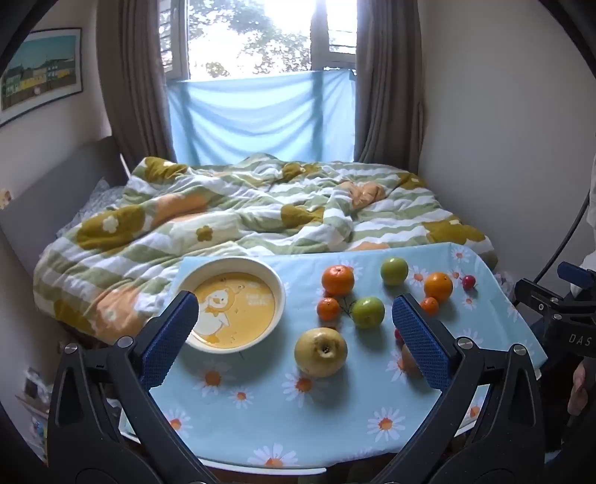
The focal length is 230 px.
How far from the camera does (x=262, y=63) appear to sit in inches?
48.94

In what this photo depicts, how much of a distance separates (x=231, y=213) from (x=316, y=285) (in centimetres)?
56.4

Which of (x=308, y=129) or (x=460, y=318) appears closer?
(x=460, y=318)

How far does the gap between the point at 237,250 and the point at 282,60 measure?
1296 mm

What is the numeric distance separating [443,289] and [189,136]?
1706 mm

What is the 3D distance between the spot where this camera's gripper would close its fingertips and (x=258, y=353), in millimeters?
242

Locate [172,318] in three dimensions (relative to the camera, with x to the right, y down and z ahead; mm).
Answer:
(-52, 38, 82)

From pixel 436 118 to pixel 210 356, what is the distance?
4.890 ft

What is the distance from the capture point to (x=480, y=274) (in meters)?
0.383

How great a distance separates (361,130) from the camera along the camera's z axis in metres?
1.386

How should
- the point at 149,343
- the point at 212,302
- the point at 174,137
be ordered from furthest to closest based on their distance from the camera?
1. the point at 174,137
2. the point at 212,302
3. the point at 149,343

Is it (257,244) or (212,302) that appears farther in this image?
(257,244)

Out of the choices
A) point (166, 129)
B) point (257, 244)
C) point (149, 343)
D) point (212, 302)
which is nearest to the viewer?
point (149, 343)

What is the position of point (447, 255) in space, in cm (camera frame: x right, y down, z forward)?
(35.6, 6.6, 45.4)

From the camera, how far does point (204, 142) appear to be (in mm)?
1486

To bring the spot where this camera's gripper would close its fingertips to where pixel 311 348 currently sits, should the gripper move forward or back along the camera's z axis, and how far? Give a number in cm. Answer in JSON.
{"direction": "forward", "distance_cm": 12.8}

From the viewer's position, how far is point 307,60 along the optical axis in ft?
4.096

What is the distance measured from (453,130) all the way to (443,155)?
6.82 inches

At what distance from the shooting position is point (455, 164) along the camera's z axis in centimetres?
97.9

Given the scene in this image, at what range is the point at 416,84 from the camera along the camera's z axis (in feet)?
3.577

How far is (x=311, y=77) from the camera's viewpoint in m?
1.291

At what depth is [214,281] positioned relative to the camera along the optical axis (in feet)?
1.360

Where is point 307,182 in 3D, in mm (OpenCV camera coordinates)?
(58, -229, 1155)

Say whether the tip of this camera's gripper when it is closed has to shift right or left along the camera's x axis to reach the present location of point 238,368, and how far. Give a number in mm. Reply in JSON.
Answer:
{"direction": "left", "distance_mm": 84}

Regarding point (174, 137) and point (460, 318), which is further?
point (174, 137)

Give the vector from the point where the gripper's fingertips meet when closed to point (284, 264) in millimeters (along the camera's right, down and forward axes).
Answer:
(-24, 41, 330)

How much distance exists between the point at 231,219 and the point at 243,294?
19.77 inches
